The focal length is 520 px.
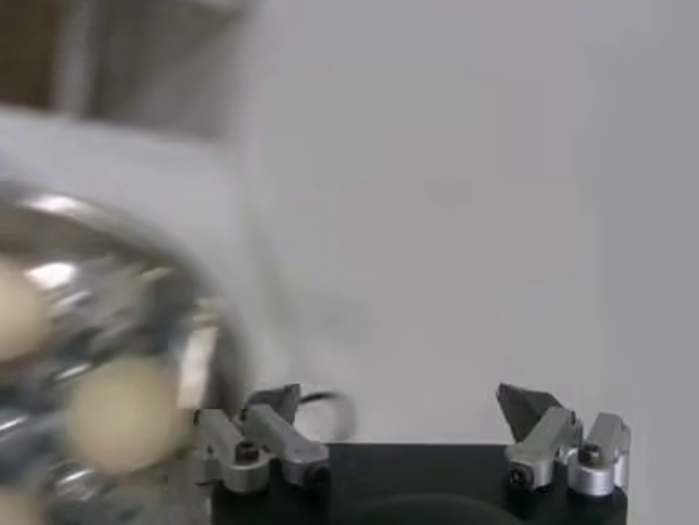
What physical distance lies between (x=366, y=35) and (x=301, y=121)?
139 mm

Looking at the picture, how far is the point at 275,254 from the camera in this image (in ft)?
2.217

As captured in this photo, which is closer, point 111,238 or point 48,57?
point 111,238

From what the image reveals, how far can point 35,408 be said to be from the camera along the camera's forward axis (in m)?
0.364

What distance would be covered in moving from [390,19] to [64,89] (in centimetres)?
113.2

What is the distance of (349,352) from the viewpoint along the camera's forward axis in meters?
0.538

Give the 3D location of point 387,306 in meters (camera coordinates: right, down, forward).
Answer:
(0.037, 0.043, 0.497)

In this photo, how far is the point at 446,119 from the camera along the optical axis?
446 millimetres

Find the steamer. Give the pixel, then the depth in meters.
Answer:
(197, 359), 0.375 meters

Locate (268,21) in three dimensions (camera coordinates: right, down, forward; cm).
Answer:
(-11.1, -33.4, 73.1)

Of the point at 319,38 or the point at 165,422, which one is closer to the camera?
the point at 165,422

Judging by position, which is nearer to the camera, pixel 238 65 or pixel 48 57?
pixel 238 65

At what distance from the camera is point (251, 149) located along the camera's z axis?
2.445ft

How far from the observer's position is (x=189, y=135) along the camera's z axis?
3.020 feet

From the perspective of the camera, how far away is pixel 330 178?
1.927 ft

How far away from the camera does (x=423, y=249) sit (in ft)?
1.510

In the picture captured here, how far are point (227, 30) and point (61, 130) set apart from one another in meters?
0.291

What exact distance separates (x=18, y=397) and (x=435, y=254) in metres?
0.329
